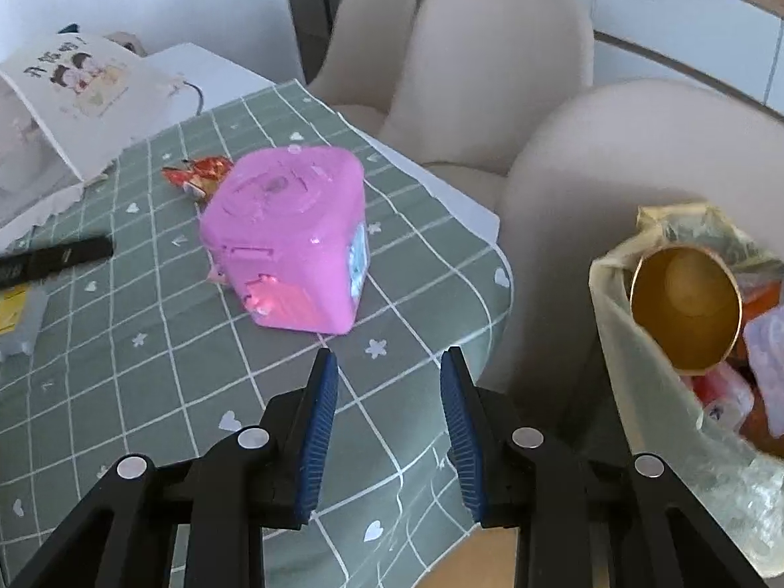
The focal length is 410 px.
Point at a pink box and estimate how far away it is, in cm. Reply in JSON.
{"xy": [291, 245], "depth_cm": 18.8}
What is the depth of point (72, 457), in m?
0.194
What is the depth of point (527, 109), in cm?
76.4
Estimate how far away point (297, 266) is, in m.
0.198
